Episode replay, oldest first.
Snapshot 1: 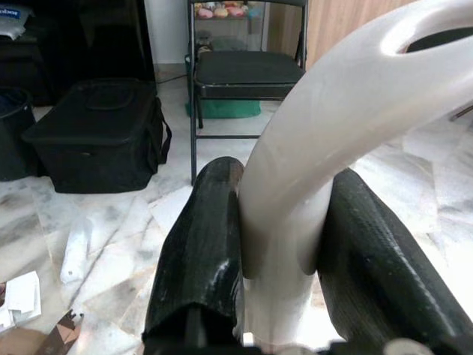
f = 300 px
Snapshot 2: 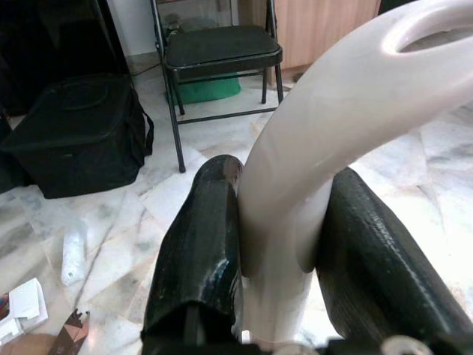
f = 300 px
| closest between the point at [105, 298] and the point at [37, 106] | The point at [105, 298]. |
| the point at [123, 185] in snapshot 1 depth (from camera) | 103 centimetres. |
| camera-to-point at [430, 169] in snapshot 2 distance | 103 centimetres. |
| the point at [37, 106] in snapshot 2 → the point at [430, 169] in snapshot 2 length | 140 centimetres. |
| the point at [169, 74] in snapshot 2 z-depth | 89 centimetres. |
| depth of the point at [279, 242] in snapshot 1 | 7 centimetres. |
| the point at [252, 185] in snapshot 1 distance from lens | 6 centimetres. |
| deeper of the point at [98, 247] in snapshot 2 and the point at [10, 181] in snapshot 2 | The point at [10, 181] in snapshot 2. |
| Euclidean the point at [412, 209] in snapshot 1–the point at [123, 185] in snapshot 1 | 101 centimetres. |
